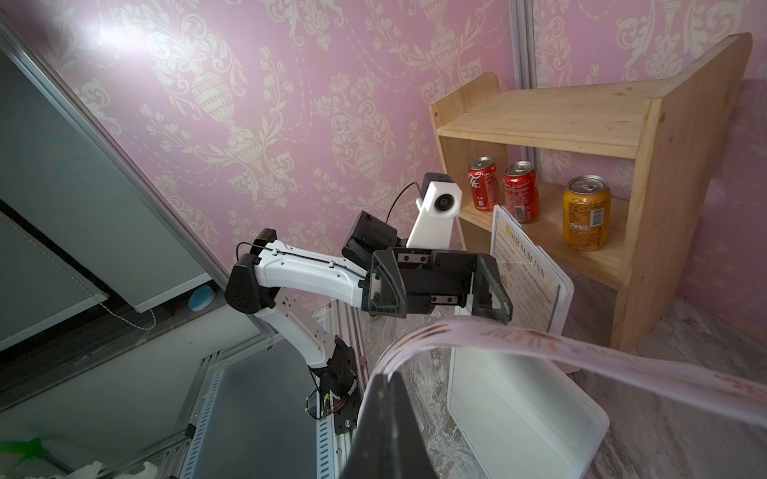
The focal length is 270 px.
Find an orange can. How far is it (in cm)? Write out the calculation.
Pixel: (587, 193)
Endpoints: (587, 175), (587, 250)
Span in the image = 250 - 175 = 75 px
Actual span ~ 12.1 cm
Depth = focal length * actual span / span in the image = 270 * 12.1 / 75 = 43.6 cm
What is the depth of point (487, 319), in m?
0.280
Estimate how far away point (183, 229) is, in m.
0.729
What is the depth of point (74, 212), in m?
0.727
